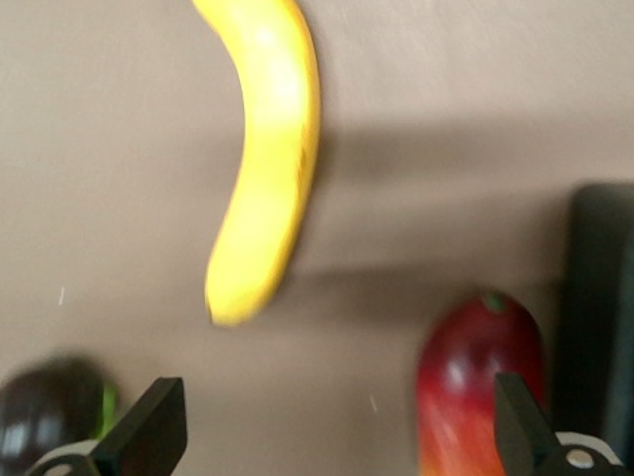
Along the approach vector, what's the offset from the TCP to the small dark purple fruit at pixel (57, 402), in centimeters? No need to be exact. About 10 cm.
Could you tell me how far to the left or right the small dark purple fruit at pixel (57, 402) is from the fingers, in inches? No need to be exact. 6 in to the left.
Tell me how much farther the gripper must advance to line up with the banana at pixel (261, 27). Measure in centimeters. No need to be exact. About 8 cm.
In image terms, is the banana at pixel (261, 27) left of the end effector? Yes.
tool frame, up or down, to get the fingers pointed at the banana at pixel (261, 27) Up.
